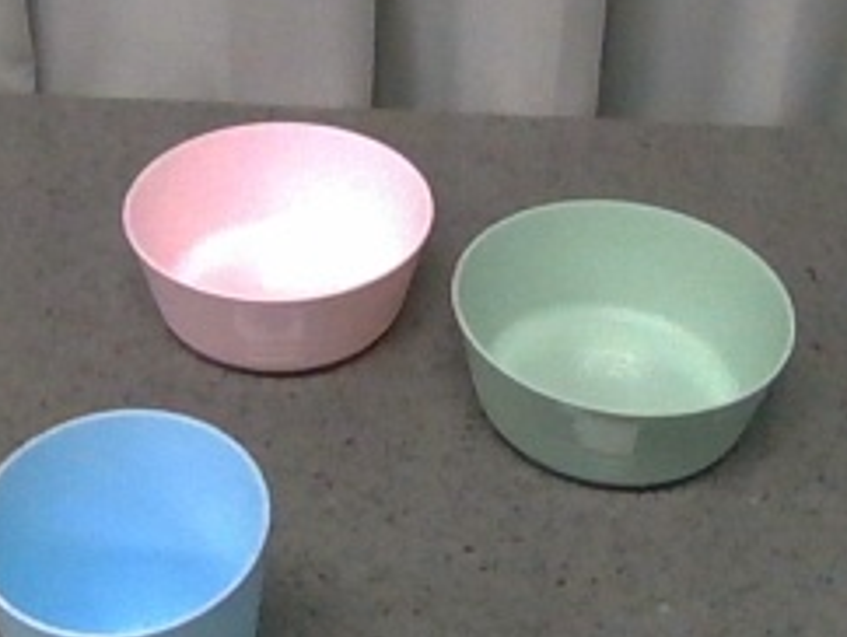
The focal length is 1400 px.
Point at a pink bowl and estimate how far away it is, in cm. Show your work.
Position in the image: (274, 236)
Opposite edges: (134, 246), (421, 246)
Apparent span = 421 - 134 = 287 px
Actual span ≈ 11.3 cm
Distance from the camera = focal length * actual span / apparent span = 1400 * 11.3 / 287 = 55.1 cm
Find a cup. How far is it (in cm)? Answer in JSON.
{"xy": [120, 526], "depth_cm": 40.7}
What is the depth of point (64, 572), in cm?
39.8
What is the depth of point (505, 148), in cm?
67.0
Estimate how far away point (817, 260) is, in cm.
59.1
